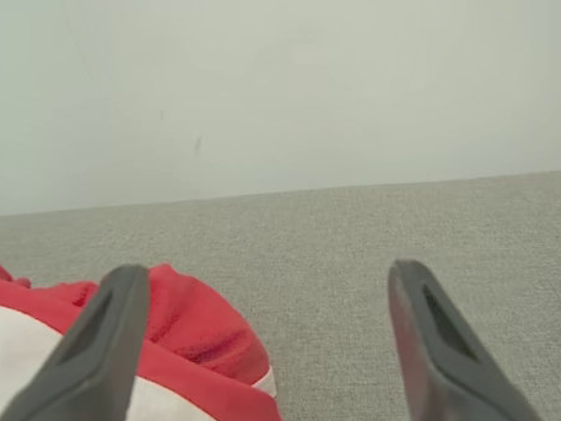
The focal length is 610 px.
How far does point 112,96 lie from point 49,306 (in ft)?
1.481

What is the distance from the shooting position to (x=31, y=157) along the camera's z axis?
2.199 ft

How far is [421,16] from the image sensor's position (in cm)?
58.6

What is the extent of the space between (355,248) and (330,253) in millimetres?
16

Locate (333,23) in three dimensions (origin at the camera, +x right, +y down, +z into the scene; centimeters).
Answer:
(5.1, -17.9, 59.5)

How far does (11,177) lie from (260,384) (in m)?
0.531

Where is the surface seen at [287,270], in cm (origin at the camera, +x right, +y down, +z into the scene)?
(0.4, 3.6, 36.1)

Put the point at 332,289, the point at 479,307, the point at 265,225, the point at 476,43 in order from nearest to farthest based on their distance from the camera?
the point at 479,307 → the point at 332,289 → the point at 265,225 → the point at 476,43

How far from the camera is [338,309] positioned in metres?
0.317

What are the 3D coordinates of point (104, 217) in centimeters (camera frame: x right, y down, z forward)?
(-13.8, 0.6, 47.5)

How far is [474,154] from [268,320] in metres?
0.399

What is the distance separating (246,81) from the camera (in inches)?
24.47

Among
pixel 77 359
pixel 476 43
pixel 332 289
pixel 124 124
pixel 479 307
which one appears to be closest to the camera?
pixel 77 359

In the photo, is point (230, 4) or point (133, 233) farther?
point (230, 4)

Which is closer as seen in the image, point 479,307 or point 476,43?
point 479,307

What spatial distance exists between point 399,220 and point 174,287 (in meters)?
0.201

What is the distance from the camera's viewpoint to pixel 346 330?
30.0cm

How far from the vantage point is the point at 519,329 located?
11.36 inches

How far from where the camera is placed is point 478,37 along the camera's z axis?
0.589 meters

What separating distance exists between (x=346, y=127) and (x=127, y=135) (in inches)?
9.21

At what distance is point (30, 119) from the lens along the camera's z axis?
0.654 metres

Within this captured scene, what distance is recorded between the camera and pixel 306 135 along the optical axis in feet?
2.097

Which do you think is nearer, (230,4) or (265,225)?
(265,225)
